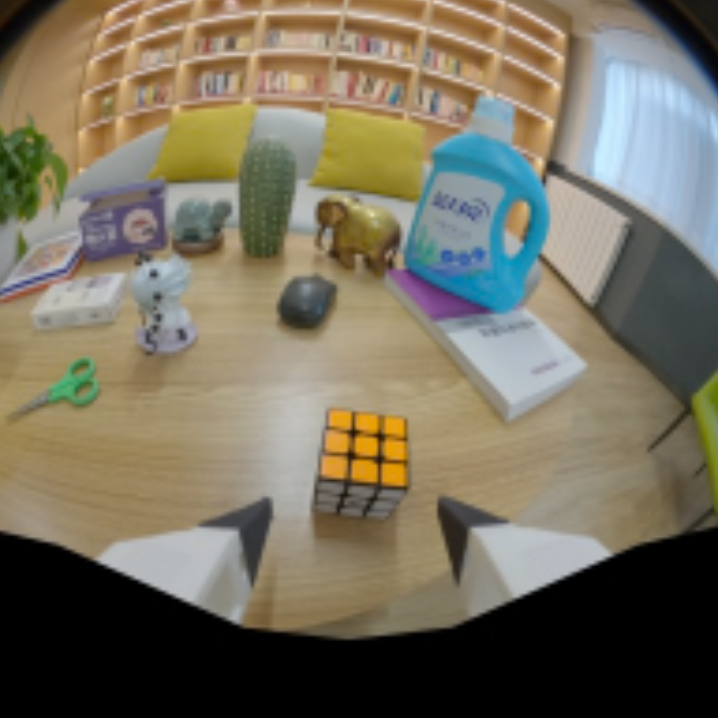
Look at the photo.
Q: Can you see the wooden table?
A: Yes
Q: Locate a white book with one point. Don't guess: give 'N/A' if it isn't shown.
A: x=514, y=364
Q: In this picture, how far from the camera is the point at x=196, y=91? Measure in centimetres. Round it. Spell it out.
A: One hundred sixty-two centimetres
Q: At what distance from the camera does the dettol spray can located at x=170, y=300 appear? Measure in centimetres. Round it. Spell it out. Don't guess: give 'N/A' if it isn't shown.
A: N/A
